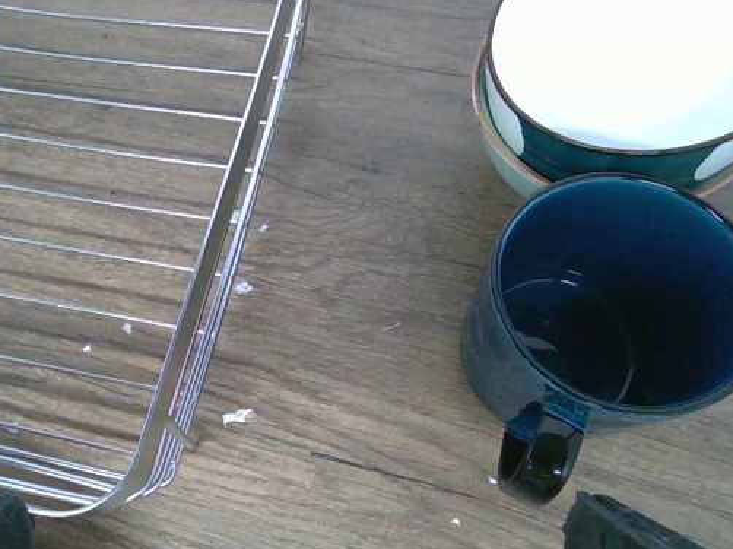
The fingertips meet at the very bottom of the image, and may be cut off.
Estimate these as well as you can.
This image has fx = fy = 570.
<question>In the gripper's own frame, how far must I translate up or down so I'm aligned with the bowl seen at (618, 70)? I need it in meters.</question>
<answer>up 0.067 m</answer>
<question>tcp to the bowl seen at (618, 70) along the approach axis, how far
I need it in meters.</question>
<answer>0.170 m</answer>
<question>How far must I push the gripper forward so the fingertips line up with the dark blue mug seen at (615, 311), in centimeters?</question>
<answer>16.8 cm</answer>
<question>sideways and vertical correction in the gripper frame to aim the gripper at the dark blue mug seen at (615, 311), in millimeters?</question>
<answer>right 146 mm; down 34 mm</answer>
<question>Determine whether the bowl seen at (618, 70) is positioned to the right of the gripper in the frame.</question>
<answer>yep</answer>
